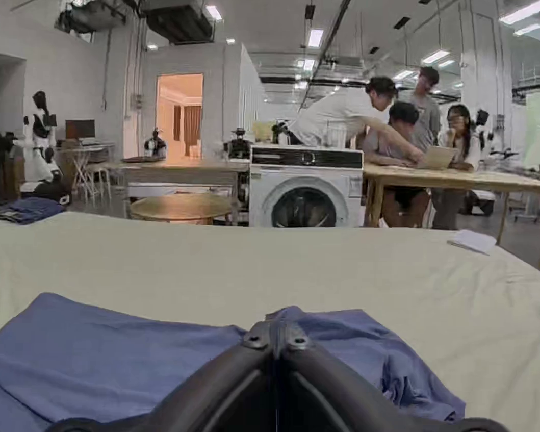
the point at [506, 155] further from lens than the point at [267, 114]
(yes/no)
no
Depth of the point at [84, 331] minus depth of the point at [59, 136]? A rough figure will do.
approximately -398 cm
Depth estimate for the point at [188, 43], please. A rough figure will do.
approximately 564 cm
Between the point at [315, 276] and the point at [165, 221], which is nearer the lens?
the point at [315, 276]
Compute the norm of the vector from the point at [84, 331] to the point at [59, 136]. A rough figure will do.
approximately 563 cm
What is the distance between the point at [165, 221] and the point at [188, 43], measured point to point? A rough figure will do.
approximately 576 cm
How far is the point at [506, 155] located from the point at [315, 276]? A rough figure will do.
approximately 431 cm
